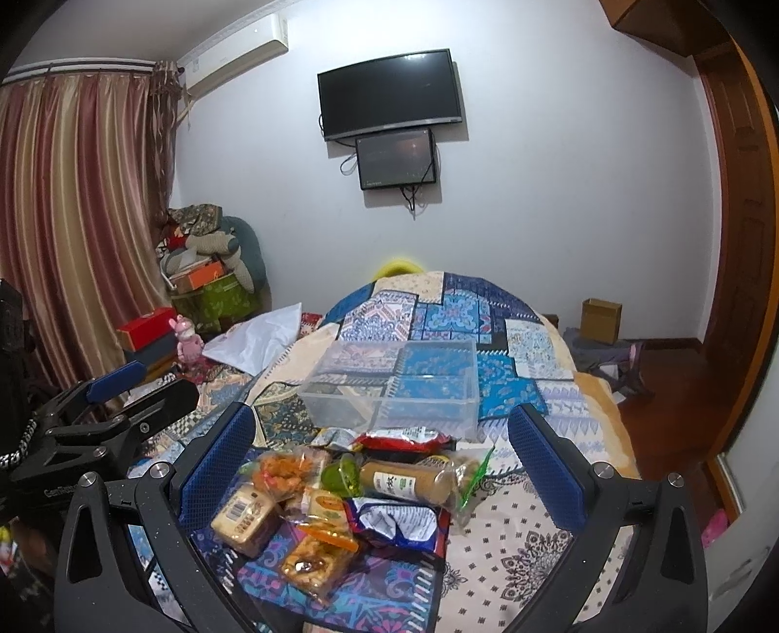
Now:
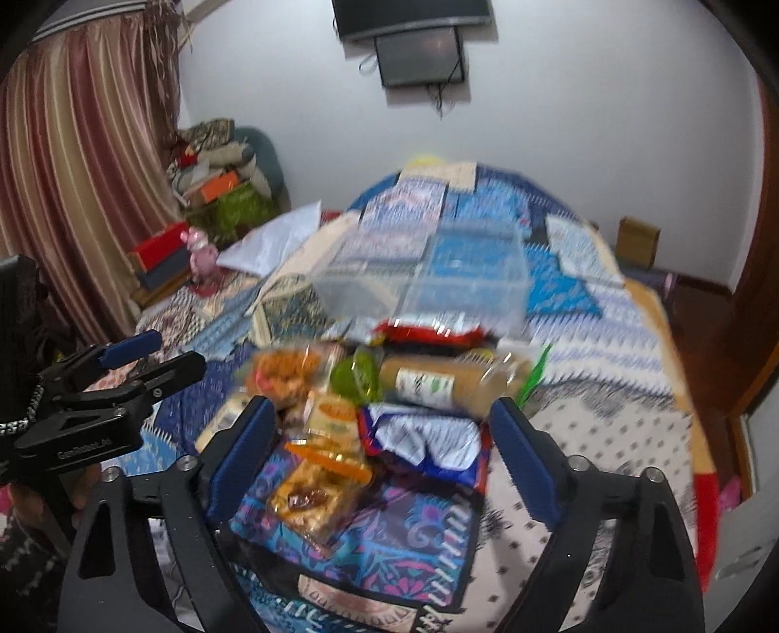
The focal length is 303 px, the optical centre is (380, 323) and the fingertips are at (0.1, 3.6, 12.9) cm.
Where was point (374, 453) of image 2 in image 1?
[359, 531]
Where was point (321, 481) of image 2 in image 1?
[319, 552]
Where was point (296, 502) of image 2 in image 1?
[302, 567]
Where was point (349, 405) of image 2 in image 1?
[337, 498]
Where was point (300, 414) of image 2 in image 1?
[298, 505]
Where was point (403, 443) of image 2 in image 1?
[380, 524]
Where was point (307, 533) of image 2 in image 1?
[311, 589]
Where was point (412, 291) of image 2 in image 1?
[384, 406]
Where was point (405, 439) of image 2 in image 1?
[381, 521]
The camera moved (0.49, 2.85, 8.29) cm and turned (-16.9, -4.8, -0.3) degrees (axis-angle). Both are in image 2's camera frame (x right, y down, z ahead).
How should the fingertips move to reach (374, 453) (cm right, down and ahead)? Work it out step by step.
In image 1: (359, 531)
Lens distortion: too large to triangulate
Estimated depth ≈ 18.6 cm
Right of the camera ≈ -0.4 cm
Down from the camera ≈ 8.5 cm
From the fingertips = (right, down, depth) - fingertips = (-0.4, 8.5, 18.6) - (0.1, 3.6, 12.9) = (-0.5, 4.9, 5.7) cm
Between the fingers? no
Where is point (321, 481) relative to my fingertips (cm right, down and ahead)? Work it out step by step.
In image 1: (319, 552)
Lens distortion: too large to triangulate
Estimated depth ≈ 18.7 cm
Right of the camera ≈ -4.1 cm
Down from the camera ≈ 11.0 cm
From the fingertips = (right, down, depth) - fingertips = (-4.1, 11.0, 18.7) - (0.1, 3.6, 12.9) = (-4.2, 7.4, 5.8) cm
Between the fingers? no
